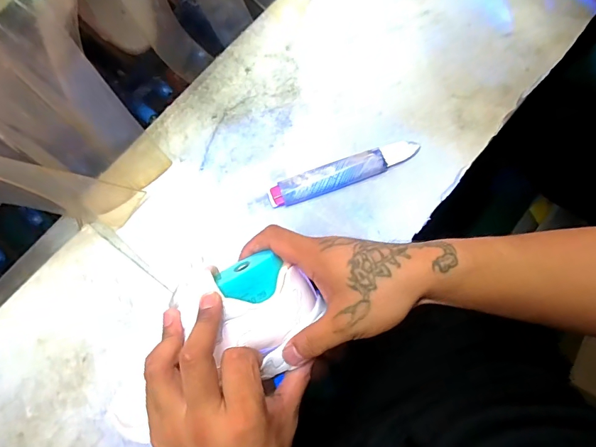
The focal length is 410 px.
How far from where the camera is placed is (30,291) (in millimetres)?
417

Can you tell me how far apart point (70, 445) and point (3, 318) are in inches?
5.63

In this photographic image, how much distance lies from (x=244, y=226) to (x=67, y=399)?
24.0 cm

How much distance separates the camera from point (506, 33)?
0.458 metres

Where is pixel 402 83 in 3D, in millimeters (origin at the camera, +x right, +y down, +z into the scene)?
(115, -154, 448)

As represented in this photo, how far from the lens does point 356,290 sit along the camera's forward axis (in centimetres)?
30.0

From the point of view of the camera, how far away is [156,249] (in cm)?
42.5

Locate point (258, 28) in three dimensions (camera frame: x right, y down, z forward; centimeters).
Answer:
(-4.4, -22.2, 46.9)

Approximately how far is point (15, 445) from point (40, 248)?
190 mm

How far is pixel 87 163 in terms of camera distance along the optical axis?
1.409ft

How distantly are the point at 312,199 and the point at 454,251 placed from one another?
173mm

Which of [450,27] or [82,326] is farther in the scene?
[450,27]

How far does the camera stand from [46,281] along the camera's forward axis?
1.377ft

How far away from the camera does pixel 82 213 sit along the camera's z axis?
1.419 ft

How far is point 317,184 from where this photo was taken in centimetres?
42.1

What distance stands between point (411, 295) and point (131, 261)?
0.945ft

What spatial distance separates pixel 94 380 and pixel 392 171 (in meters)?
0.367

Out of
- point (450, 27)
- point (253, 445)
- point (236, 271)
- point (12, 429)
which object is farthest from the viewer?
point (450, 27)

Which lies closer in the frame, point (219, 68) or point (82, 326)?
point (82, 326)

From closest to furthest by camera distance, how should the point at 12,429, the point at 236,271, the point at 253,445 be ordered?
the point at 253,445, the point at 236,271, the point at 12,429

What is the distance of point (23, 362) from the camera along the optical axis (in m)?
0.403

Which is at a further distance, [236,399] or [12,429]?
[12,429]

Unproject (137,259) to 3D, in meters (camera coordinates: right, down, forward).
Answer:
(-0.167, 0.038, 0.425)
